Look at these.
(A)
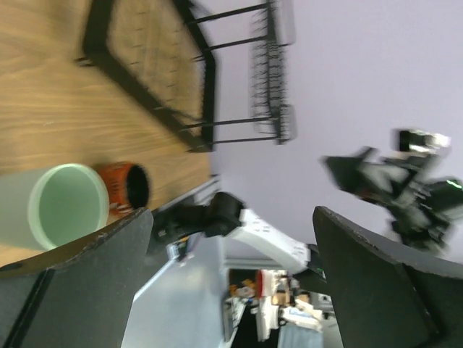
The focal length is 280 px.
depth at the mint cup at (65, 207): 11.3 inches
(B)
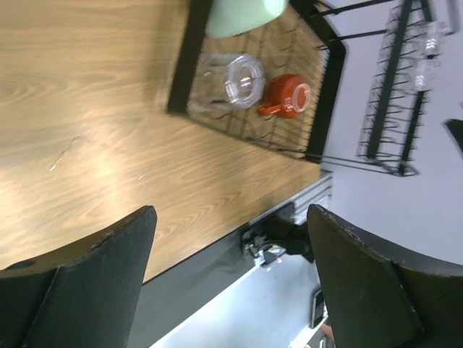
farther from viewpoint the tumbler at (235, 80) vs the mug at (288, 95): the mug
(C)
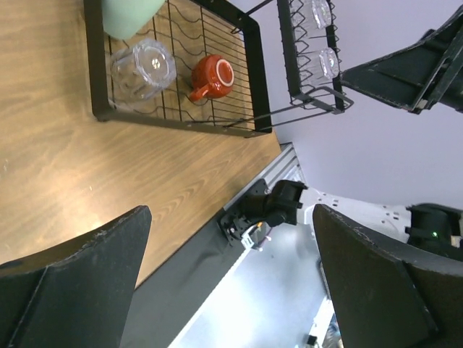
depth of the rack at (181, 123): 18.9 inches
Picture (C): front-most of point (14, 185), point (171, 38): point (14, 185)
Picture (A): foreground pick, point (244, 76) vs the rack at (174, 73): the rack at (174, 73)
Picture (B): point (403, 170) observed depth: 20.8 inches
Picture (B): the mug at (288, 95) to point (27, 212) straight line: 16.6 inches
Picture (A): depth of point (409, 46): 29.0 inches
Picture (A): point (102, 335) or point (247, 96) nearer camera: point (102, 335)
